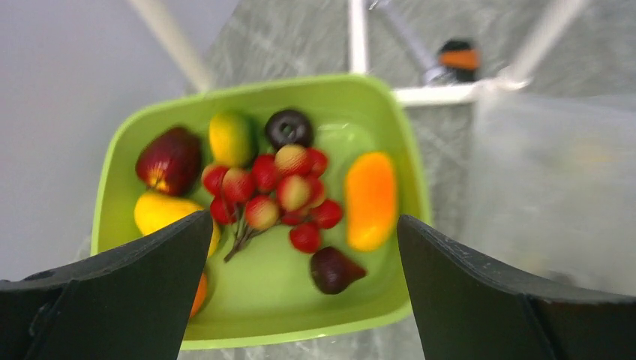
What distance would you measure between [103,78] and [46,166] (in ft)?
0.397

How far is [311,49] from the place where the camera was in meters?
0.496

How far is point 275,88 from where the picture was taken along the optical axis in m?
0.391

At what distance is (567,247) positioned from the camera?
366 mm

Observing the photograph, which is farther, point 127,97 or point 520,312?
point 127,97

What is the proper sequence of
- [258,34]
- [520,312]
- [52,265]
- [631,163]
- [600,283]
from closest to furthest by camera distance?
[520,312]
[600,283]
[631,163]
[52,265]
[258,34]

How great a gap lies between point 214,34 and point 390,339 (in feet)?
1.673

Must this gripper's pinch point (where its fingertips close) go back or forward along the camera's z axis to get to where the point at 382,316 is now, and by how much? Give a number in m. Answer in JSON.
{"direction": "forward", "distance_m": 0.145}

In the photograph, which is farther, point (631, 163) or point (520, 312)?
point (631, 163)

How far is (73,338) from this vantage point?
0.066m

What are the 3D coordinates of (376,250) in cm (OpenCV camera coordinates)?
(7.1, 8.2, 38.7)

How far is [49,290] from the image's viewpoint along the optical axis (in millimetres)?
61

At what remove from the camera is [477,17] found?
0.479 m

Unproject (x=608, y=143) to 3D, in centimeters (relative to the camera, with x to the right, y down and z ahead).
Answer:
(36.2, -4.8, 39.7)

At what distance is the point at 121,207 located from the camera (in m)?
0.384

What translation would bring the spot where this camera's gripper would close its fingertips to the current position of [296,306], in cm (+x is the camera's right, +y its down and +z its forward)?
(-1.8, 12.6, 22.4)

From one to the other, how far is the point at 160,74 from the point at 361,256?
37.4 centimetres

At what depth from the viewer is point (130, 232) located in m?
0.389

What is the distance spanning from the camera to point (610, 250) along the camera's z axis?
0.360m

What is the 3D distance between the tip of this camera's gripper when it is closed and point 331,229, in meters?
0.257

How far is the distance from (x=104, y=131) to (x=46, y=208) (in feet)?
0.374

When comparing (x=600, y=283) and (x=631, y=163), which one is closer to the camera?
(x=600, y=283)

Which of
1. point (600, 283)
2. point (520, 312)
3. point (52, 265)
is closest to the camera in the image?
point (520, 312)

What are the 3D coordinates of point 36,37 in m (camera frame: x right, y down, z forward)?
(-0.273, -0.140, 0.312)

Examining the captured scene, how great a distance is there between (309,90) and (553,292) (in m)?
0.363

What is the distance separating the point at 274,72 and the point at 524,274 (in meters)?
0.465

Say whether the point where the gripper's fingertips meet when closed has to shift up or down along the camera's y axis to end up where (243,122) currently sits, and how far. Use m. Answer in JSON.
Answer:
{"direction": "up", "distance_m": 0.090}
